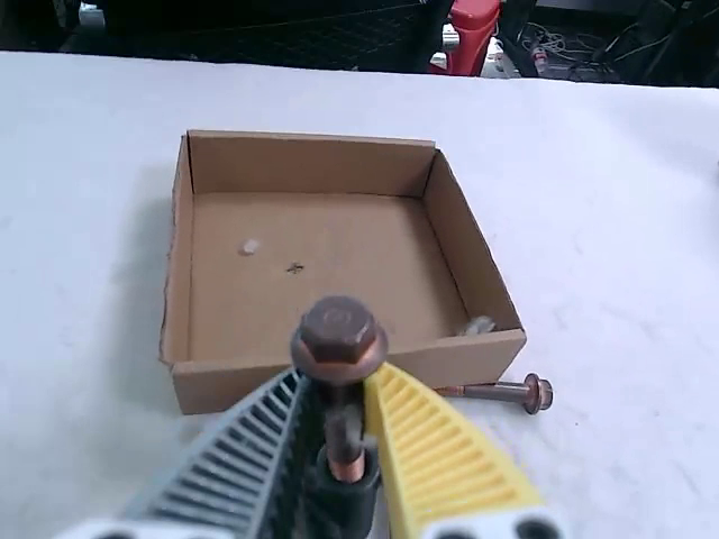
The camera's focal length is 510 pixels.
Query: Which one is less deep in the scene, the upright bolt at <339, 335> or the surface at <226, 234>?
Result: the upright bolt at <339, 335>
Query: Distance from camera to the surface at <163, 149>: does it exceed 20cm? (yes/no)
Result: yes
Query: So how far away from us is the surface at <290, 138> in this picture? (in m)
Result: around 0.28m
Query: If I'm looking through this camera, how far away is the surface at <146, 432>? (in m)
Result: around 0.21m
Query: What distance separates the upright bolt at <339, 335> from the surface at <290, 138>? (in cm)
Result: around 20cm
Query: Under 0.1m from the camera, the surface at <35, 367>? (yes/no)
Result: no
